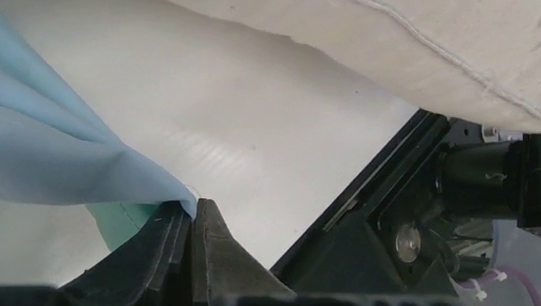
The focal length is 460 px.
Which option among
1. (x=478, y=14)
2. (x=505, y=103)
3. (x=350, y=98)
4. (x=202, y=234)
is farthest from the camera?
(x=350, y=98)

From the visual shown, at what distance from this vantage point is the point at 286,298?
0.034 m

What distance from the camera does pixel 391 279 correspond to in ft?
1.201

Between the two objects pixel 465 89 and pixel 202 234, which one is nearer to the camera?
pixel 202 234

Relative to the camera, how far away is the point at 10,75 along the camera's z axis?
17.7 centimetres

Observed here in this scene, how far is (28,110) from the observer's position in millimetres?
174

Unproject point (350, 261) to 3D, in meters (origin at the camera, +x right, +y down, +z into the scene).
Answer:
(0.056, 0.078, 0.343)

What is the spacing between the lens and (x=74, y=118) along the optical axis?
0.595ft

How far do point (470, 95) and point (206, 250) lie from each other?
0.195 meters

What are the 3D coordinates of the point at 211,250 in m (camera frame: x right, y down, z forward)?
(-0.012, 0.020, 0.096)

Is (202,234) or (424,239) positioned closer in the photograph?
(202,234)

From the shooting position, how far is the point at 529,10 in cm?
21.5

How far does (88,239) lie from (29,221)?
0.101 ft

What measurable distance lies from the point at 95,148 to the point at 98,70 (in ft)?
0.240

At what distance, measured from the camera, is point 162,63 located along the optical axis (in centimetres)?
26.1

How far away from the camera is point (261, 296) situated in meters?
0.034

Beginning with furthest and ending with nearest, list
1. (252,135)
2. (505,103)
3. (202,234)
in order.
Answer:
1. (252,135)
2. (505,103)
3. (202,234)

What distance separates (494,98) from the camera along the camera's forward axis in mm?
250

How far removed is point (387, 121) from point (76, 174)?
0.898 ft

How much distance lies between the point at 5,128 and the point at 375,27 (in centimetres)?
15.5

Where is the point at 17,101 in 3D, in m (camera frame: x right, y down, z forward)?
(-0.101, -0.020, 0.172)

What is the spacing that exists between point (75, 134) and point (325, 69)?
0.701 ft

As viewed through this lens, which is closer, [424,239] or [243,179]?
[243,179]
